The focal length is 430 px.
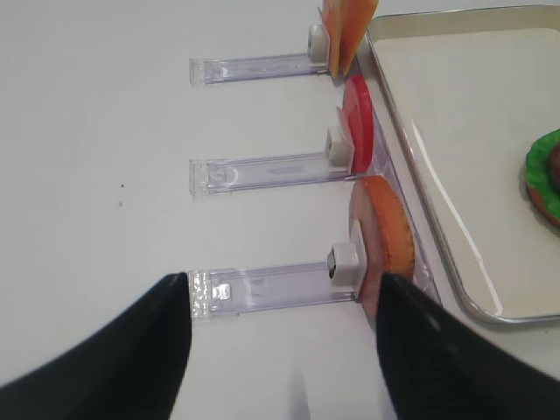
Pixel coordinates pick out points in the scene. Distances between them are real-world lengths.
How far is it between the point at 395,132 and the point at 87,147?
0.301 meters

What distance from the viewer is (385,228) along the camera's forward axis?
0.828 feet

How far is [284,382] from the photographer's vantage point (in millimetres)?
294

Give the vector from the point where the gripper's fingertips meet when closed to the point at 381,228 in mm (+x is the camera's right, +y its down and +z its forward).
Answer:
(58, -5, 133)

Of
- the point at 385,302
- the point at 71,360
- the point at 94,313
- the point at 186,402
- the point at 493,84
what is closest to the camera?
the point at 71,360

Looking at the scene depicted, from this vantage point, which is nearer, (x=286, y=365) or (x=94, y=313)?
(x=286, y=365)

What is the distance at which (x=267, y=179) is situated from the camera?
39.6 centimetres

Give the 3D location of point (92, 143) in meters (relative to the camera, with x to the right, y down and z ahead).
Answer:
(-0.186, -0.046, 0.424)

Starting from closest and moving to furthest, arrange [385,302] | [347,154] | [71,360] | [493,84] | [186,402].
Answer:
[71,360] → [385,302] → [186,402] → [347,154] → [493,84]

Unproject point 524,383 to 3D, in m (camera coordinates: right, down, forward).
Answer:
(0.038, 0.030, 0.068)

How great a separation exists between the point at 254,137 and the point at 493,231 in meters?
0.231

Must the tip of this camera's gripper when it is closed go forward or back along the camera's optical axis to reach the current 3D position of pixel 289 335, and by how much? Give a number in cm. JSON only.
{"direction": "forward", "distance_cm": 19.1}

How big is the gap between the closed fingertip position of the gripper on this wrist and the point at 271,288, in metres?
0.218

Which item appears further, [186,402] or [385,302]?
[186,402]

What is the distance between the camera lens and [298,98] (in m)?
0.457

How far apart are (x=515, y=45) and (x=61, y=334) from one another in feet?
1.774

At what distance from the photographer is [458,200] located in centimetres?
37.9

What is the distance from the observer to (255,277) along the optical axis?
339 mm

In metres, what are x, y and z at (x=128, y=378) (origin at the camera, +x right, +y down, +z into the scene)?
(-0.027, 0.033, 0.076)

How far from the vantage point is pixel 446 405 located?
7.5 cm

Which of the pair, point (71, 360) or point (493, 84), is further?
point (493, 84)

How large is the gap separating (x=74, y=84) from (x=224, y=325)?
32.7 cm

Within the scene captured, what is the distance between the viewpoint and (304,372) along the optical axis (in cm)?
29.8

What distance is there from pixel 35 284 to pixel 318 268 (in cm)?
22.3

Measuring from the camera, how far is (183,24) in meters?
0.538

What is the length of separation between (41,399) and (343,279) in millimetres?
265

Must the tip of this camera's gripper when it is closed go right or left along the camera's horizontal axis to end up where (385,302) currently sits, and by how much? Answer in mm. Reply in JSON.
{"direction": "right", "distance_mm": 26}
